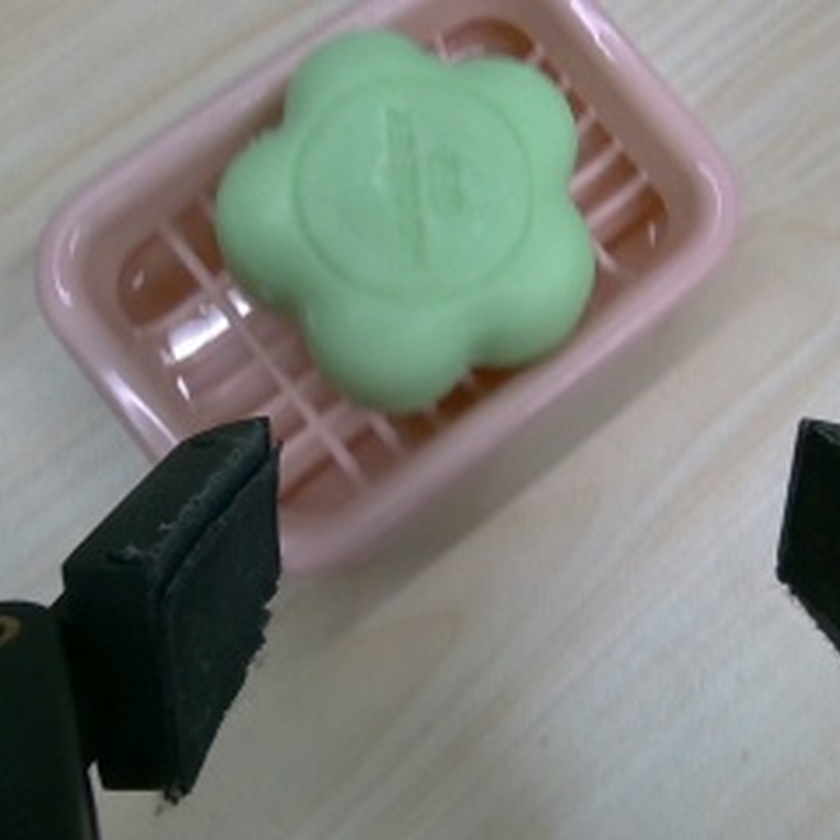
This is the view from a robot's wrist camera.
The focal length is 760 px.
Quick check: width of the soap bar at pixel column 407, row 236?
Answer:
The soap bar at pixel column 407, row 236: about 60 millimetres.
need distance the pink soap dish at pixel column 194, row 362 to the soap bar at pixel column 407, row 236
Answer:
About 57 millimetres.
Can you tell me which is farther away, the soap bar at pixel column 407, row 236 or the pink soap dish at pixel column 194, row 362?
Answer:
That's the pink soap dish.
